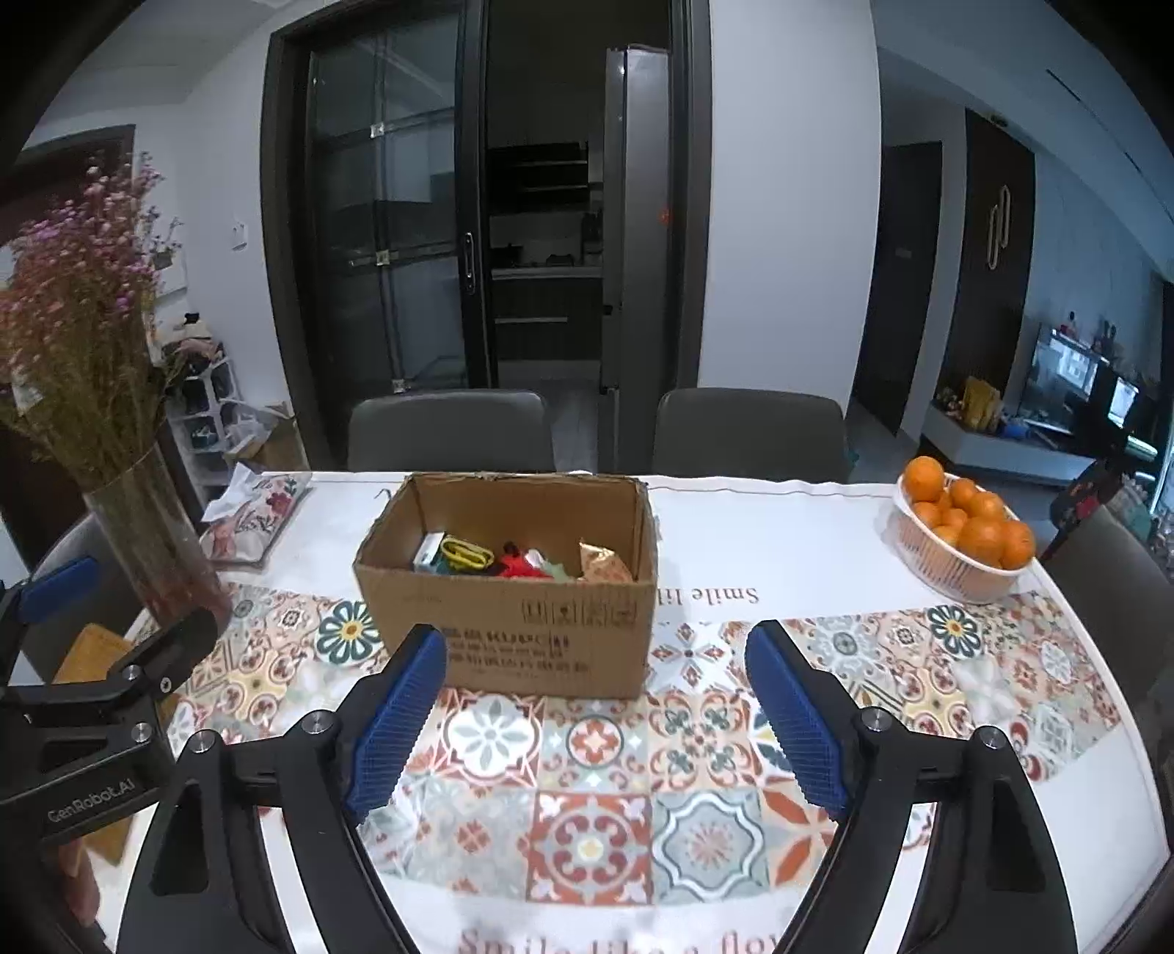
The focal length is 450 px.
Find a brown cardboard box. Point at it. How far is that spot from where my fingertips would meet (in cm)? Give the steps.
Where the fingertips would meet: at (597, 630), depth ≈ 12.9 cm
Brown cardboard box: at (548, 637), depth ≈ 33.2 cm
Ahead = object depth - fingertip depth = 33.2 - 12.9 = 20.3 cm
Right of the fingertips ≈ -3.6 cm
Down from the fingertips ≈ 6.3 cm
Total distance = √(ahead² + right² + down²) = √(20.3² + (-3.6)² + 6.3²) = 21.6 cm
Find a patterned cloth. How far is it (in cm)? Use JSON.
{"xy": [666, 796], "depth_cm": 30.8}
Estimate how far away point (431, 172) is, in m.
1.135
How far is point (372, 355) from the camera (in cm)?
153.5
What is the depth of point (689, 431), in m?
0.734
